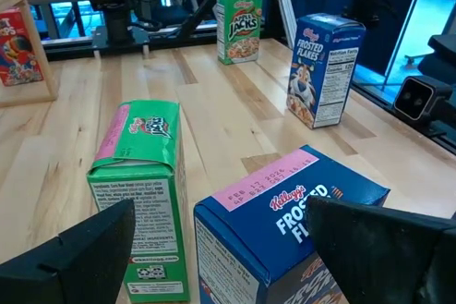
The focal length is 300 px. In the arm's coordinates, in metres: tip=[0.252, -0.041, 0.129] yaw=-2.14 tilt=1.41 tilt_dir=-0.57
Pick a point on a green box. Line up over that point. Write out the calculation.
Green box: at (139, 195)
Where the gripper would land: (218, 218)
Gap right in the picture: about -0.036 m
Gap up in the picture: about 0.036 m
Picture right, in the arm's axes = (cos(yaw), sin(yaw)) = (cos(-2.14), sin(-2.14)) = (-0.539, -0.842)
Picture up, in the arm's axes = (-sin(yaw), cos(yaw)) = (0.842, -0.539)
Move = gap right * picture right + gap up * picture up = -0.036 * (-0.539, -0.842) + 0.036 * (0.842, -0.539) = (0.050, 0.011) m
New position = tip + move = (0.252, -0.041) + (0.050, 0.011) = (0.302, -0.030) m
Distance to move = sqrt(0.050^2 + 0.011^2) = 0.051 m
Already lined up (within 0.02 m)? 0.051 >= 0.02, so no
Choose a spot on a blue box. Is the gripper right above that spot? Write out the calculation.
Blue box: at (290, 231)
Where the gripper would land: (218, 218)
Gap right in the picture: about 0.025 m
Gap up in the picture: about -0.008 m
Picture right, in the arm's axes = (cos(yaw), sin(yaw)) = (cos(-2.14), sin(-2.14)) = (-0.539, -0.842)
Picture up, in the arm's axes = (-sin(yaw), cos(yaw)) = (0.842, -0.539)
Move = gap right * picture right + gap up * picture up = 0.025 * (-0.539, -0.842) + (-0.008) * (0.842, -0.539) = (-0.020, -0.017) m
New position = tip + move = (0.252, -0.041) + (-0.020, -0.017) = (0.232, -0.058) m
Distance to move = sqrt((-0.020)^2 + (-0.017)^2) = 0.026 m
Lined up (within 0.02 m)? 0.026 >= 0.02, so no
